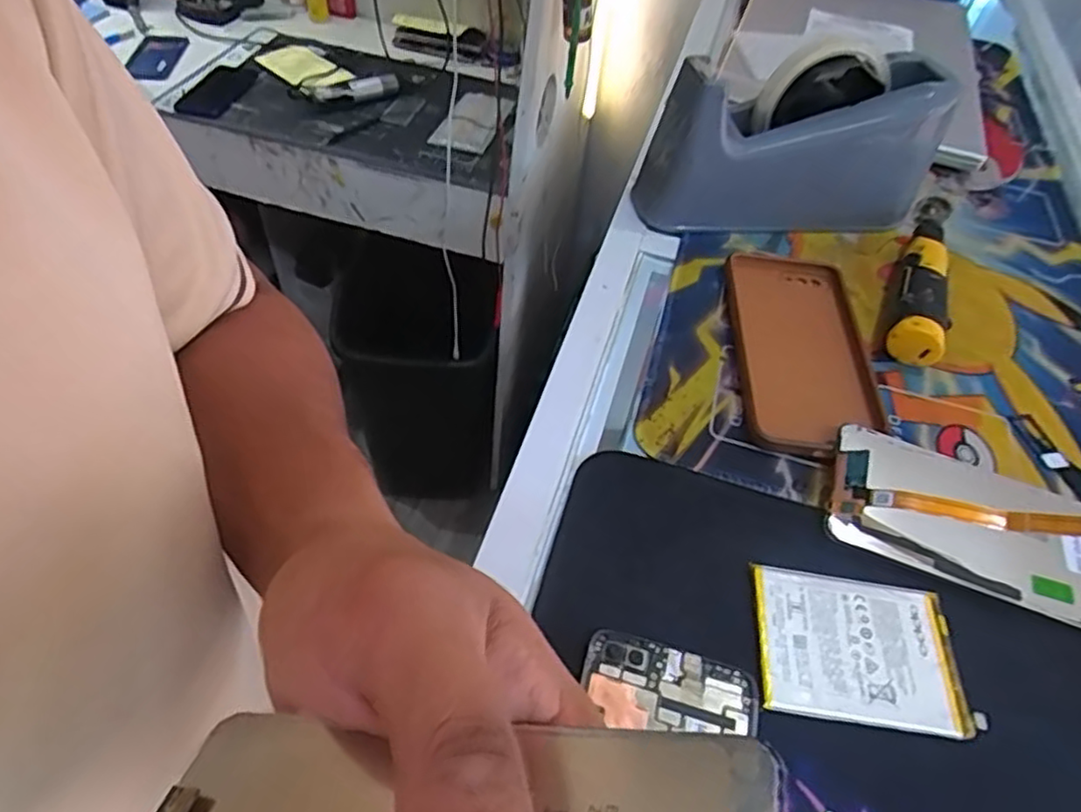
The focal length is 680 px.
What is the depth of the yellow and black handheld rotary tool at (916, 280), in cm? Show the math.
Opposite edges: (931, 196), (918, 367)
True size across the view ≈ 11.6 cm
Size in pixels = √((931 − 918)² + (367 − 196)²) = 171 px
Distance = focal length × true size ÷ size in pixels = 680 × 11.6 ÷ 171 = 46.1 cm
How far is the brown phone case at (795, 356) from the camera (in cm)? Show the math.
Opposite edges: (788, 258), (820, 458)
True size across the view ≈ 12.2 cm
Size in pixels = √((820 − 788)² + (458 − 258)²) = 203 px
Distance = focal length × true size ÷ size in pixels = 680 × 12.2 ÷ 203 = 40.9 cm
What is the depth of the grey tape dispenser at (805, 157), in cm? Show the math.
Opposite edges: (650, 142), (942, 140)
True size across the view ≈ 19.9 cm
Size in pixels = √((942 − 650)² + (142 − 140)²) = 292 px
Distance = focal length × true size ÷ size in pixels = 680 × 19.9 ÷ 292 = 46.3 cm
